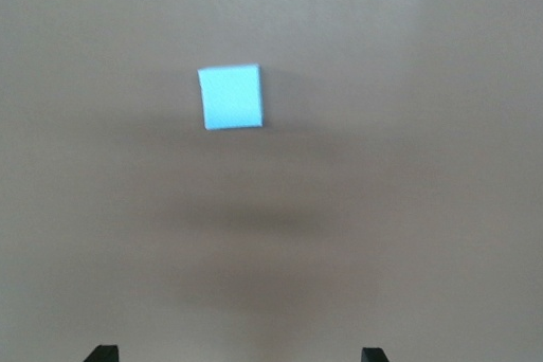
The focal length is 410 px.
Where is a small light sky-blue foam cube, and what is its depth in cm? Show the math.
Position in the image: (230, 89)
Edge pixels: (228, 65), (232, 127)
Span in the image = √((232 − 228)² + (127 − 65)²) = 62 px
True span ≈ 6.3 cm
Depth = focal length × true span ÷ span in the image = 410 × 6.3 ÷ 62 = 41.7 cm
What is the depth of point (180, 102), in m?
0.480
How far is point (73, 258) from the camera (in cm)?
55.7
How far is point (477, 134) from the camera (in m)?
0.492
